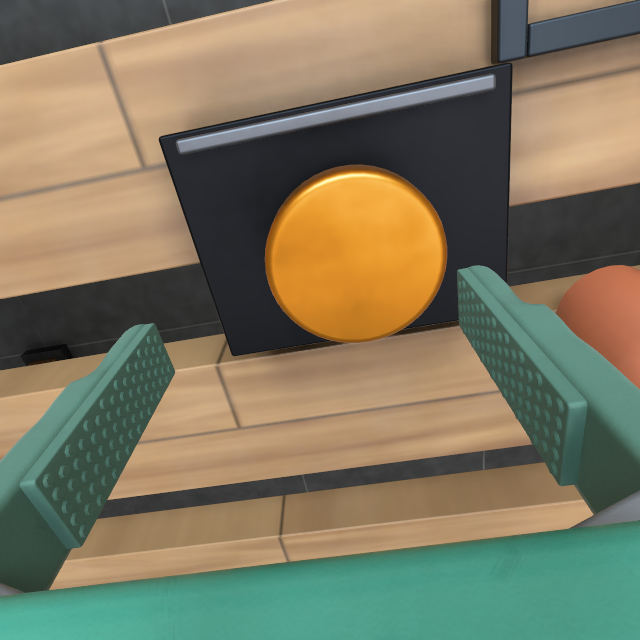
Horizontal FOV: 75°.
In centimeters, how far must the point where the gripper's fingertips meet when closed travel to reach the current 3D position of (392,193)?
6.4

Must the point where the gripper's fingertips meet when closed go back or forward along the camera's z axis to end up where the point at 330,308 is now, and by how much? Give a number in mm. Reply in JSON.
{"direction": "forward", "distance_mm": 42}

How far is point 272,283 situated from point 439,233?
0.244 feet

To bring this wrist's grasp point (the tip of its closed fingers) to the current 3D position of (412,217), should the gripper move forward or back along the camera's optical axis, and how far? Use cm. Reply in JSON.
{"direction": "forward", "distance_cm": 2.3}

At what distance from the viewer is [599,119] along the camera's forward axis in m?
0.237

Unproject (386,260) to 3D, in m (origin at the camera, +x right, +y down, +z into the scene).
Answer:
(0.029, -0.026, 0.178)

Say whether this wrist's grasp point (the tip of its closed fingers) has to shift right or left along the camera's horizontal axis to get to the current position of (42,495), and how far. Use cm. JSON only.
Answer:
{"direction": "left", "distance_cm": 5.3}

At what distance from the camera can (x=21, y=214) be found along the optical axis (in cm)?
26.4

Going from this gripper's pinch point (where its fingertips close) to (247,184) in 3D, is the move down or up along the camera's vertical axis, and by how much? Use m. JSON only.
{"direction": "up", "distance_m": 0.071}

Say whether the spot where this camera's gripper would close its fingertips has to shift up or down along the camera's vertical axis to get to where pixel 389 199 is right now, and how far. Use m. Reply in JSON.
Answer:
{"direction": "up", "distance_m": 0.050}

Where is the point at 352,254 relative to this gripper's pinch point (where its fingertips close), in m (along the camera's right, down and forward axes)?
(0.018, -0.030, 0.030)

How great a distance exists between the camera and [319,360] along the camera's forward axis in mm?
315

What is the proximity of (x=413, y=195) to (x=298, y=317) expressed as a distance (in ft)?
0.238

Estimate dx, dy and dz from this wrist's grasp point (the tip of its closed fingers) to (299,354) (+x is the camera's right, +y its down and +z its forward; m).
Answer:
(-0.011, 0.024, 0.167)

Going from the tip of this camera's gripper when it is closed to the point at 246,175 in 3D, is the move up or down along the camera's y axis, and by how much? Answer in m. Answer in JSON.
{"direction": "up", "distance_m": 0.075}

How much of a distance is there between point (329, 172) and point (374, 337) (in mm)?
77

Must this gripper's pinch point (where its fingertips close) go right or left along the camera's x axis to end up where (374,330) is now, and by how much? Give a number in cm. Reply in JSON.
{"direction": "right", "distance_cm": 3.0}

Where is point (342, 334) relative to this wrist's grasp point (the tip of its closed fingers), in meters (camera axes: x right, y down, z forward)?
(0.015, 0.005, 0.049)

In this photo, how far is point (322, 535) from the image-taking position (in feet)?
1.354

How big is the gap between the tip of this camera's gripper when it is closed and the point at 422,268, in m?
0.064
